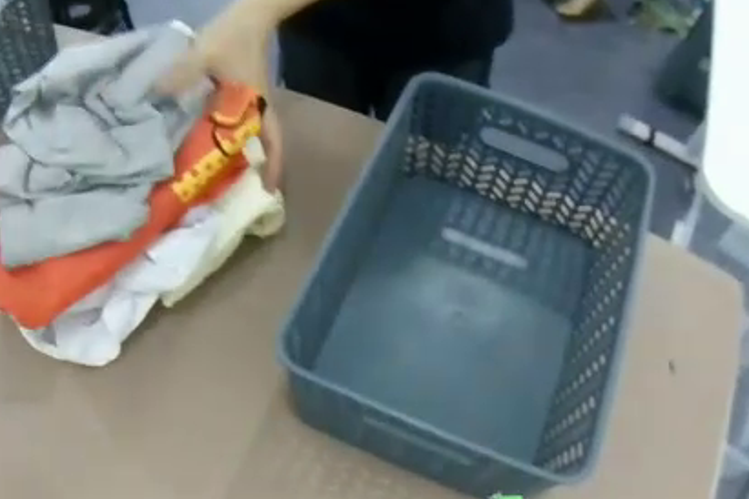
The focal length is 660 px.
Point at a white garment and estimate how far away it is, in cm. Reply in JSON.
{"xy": [86, 337], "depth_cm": 52.9}
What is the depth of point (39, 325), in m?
0.47
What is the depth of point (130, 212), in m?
0.46
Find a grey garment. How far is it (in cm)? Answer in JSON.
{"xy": [90, 130], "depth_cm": 48.3}
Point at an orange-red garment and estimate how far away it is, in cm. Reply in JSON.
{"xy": [41, 292], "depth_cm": 47.2}
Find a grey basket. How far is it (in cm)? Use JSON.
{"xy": [454, 330], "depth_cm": 56.8}
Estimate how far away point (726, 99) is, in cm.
73.6
